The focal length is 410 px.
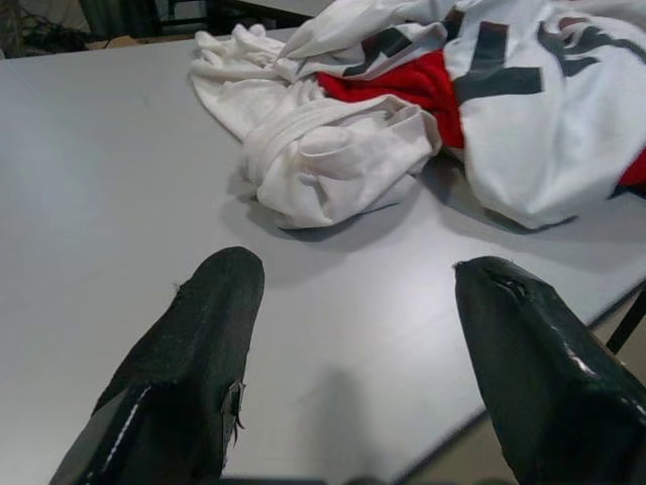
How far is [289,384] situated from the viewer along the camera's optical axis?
0.166 meters

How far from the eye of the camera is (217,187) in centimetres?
28.2

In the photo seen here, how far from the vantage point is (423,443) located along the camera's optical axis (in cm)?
15.3

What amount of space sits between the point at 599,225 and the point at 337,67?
0.785ft

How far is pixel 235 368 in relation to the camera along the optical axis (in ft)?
0.261

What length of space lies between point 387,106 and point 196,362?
0.261 m

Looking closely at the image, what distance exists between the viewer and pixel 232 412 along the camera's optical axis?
0.080 metres

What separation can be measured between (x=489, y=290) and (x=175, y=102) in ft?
1.317

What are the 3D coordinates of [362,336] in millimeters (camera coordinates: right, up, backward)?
(16, -43, -187)

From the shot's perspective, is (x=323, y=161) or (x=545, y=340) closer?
(x=545, y=340)

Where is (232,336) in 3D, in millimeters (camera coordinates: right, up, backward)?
(-18, -18, -77)

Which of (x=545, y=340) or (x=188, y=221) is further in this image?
(x=188, y=221)

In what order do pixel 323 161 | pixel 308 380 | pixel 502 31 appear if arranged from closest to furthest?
pixel 308 380, pixel 323 161, pixel 502 31

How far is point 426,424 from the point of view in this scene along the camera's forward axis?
15.7 cm

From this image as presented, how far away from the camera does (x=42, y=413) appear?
0.156 m

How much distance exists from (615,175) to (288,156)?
186 millimetres

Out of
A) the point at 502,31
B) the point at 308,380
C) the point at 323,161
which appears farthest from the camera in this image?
the point at 502,31

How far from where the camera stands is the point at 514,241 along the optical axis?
245 mm

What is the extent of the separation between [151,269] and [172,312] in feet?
0.537

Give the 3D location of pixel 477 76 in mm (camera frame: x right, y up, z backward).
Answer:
(102, 113, -278)

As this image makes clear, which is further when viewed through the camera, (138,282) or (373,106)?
(373,106)

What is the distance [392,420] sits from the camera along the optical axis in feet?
0.517

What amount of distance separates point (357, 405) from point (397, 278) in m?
0.077
